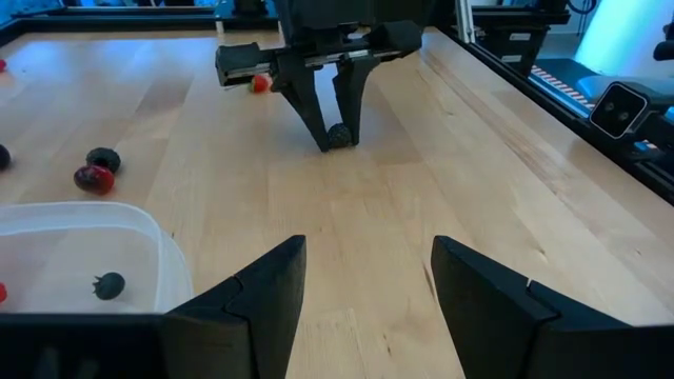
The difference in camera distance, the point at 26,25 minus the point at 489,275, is 47.0 centimetres.
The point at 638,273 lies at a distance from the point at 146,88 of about 50.9 centimetres.
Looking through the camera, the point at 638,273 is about 22.7 centimetres away.
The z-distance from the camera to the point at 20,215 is 22.9 centimetres.
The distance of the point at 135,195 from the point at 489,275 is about 27.2 centimetres.
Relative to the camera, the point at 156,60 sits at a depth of 48.4 centimetres.
